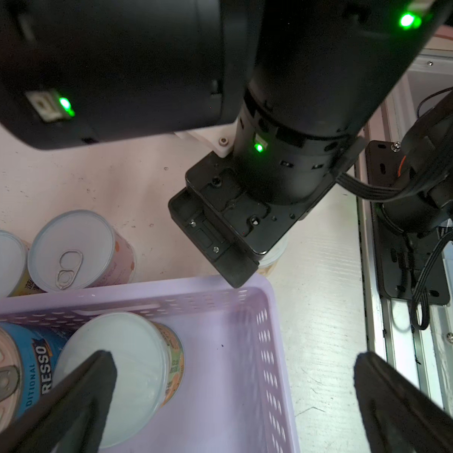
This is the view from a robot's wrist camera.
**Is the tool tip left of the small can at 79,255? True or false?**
false

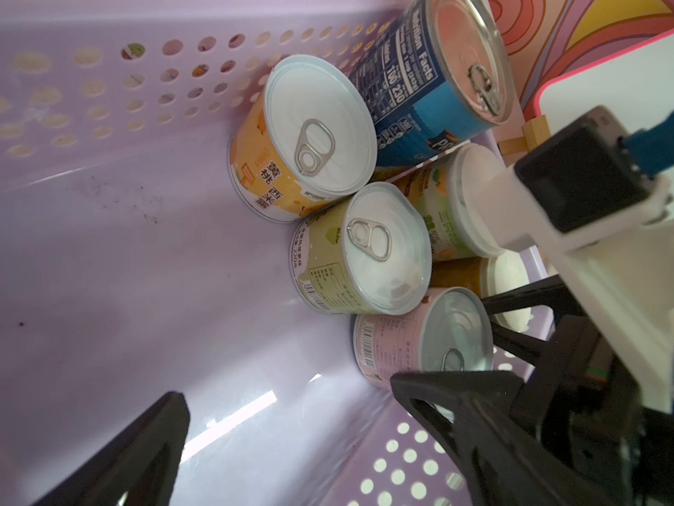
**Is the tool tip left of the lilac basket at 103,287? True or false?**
false

